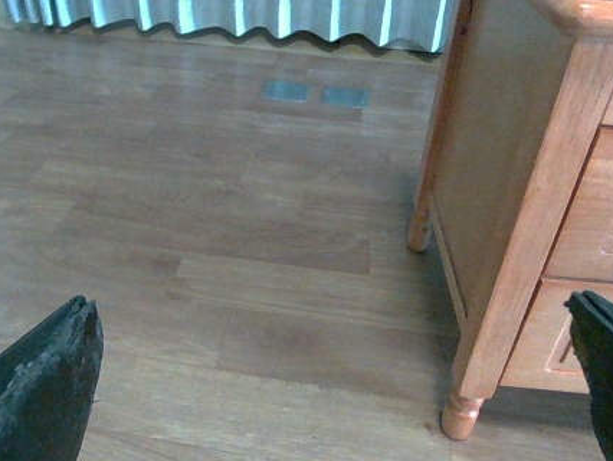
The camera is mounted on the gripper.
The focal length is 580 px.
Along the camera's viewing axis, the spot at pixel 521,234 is 51.1 cm out.
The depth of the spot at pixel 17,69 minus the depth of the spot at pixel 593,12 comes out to 124.7 cm.
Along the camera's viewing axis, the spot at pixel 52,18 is 186.4 cm out.
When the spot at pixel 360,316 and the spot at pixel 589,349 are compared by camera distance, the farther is the spot at pixel 360,316.
